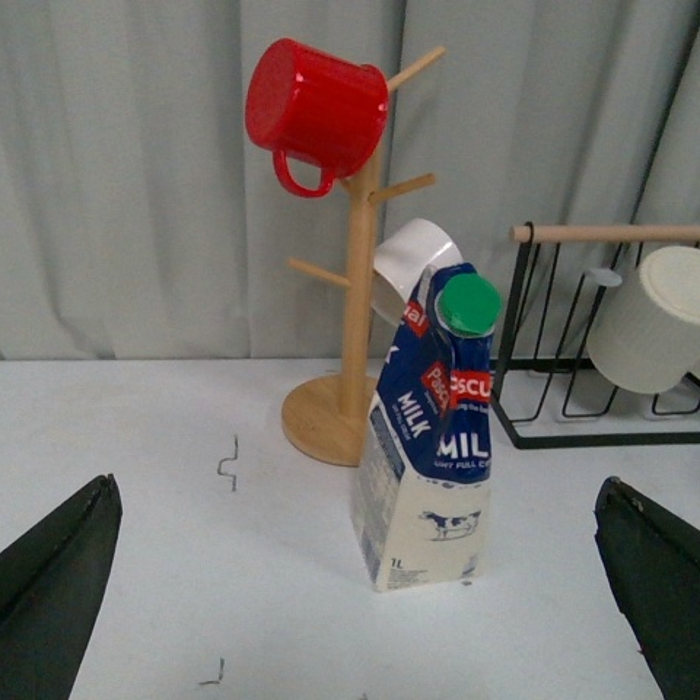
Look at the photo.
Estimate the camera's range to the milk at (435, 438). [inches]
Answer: ~12.1 inches.
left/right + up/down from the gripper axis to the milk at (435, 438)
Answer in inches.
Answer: Right 2.6 inches; down 4.7 inches.
